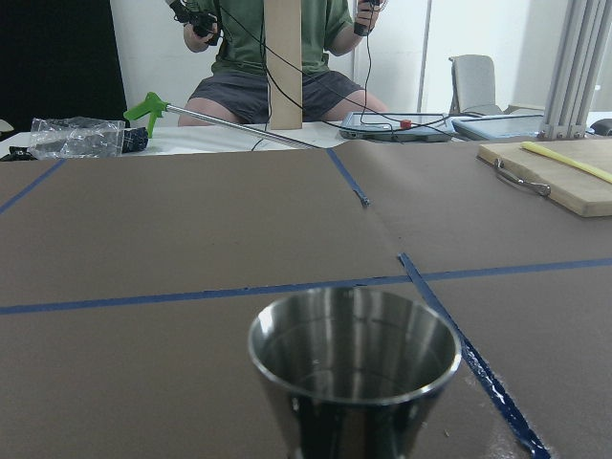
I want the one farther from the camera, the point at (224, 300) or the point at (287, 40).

The point at (287, 40).

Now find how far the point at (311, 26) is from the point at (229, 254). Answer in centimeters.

142 centimetres.

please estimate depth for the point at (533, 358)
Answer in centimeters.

27 centimetres.

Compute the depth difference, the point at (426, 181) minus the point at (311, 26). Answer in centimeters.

-103 centimetres.

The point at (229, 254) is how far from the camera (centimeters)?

40 centimetres.

